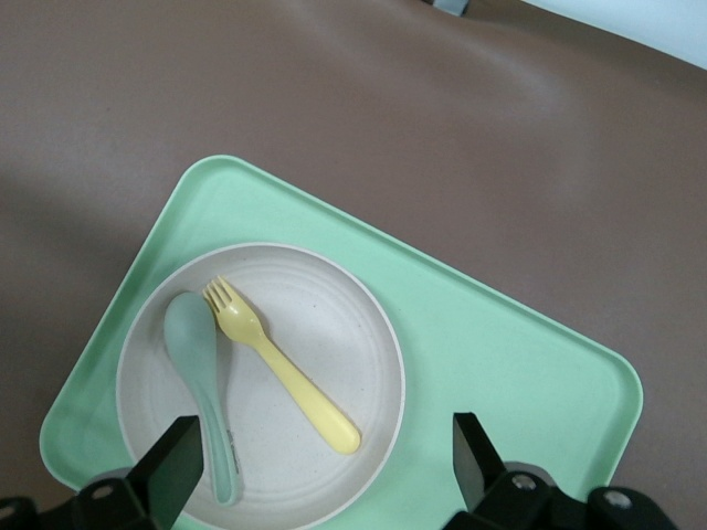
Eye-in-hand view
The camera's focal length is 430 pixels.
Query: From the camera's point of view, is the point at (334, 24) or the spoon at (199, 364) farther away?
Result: The point at (334, 24).
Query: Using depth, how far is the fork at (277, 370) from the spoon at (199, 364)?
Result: 2.1 inches.
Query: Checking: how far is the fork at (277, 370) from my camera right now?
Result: 12.0 inches.
